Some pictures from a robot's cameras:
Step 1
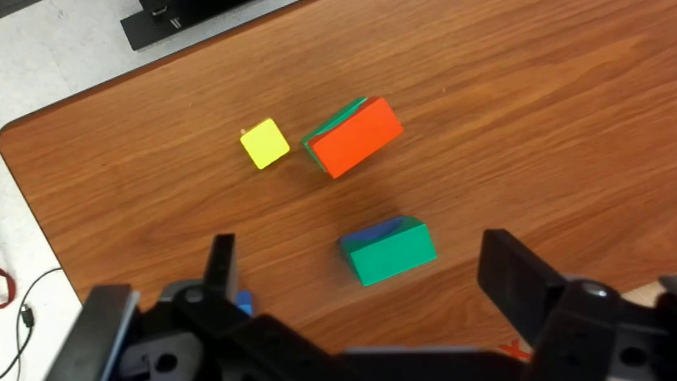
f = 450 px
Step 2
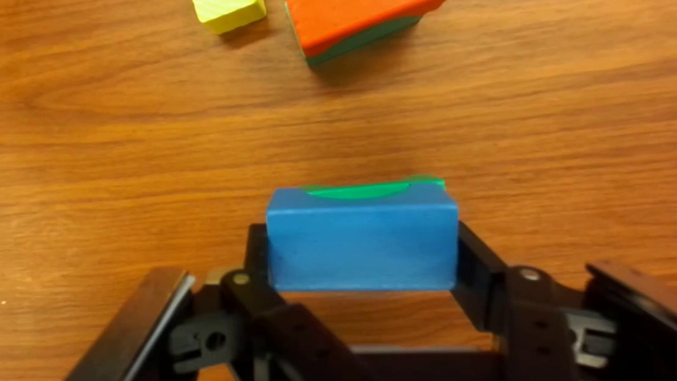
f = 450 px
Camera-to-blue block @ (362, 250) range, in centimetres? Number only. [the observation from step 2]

15.0

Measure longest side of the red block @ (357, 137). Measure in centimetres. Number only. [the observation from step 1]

6.0

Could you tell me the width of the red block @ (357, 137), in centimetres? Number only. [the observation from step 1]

3.1

